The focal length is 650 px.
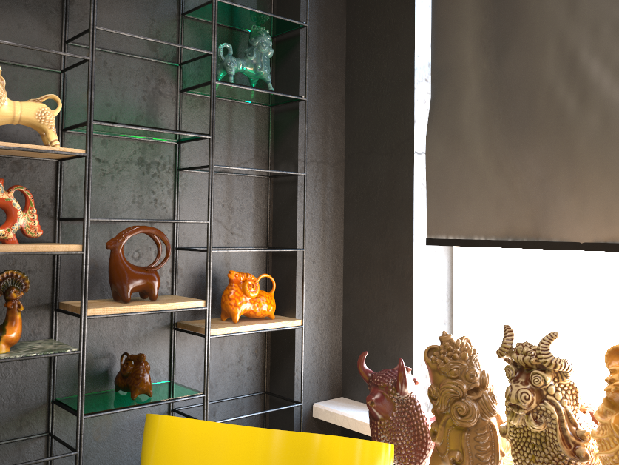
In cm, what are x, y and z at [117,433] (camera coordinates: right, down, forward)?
(-76, 79, 263)

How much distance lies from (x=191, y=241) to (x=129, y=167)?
420mm

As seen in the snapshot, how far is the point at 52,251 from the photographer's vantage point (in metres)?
2.19

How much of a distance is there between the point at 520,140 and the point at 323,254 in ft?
3.53

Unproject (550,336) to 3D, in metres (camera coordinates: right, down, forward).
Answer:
(0.62, 0.27, 1.70)

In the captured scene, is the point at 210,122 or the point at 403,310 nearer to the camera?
the point at 210,122

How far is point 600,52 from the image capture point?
2225mm

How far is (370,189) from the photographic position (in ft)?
10.0

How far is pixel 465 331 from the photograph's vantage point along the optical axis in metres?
3.03

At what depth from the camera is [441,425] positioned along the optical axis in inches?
76.1

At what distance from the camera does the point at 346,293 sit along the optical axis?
3170mm

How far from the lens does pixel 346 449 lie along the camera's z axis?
1.50 metres

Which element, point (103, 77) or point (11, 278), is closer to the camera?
point (11, 278)

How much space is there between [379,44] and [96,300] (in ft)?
5.52

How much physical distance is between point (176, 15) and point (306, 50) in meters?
0.59

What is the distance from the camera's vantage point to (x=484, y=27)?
2.61m

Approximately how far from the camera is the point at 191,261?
9.31 ft

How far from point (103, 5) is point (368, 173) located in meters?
1.36

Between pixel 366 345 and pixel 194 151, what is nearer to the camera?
pixel 194 151

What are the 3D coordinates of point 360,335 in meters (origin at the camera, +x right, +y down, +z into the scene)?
(0.24, 0.48, 3.10)

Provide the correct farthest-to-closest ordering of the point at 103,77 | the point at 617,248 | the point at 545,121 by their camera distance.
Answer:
the point at 103,77, the point at 545,121, the point at 617,248

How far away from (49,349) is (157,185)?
2.62 feet

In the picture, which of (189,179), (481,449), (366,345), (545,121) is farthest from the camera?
(366,345)
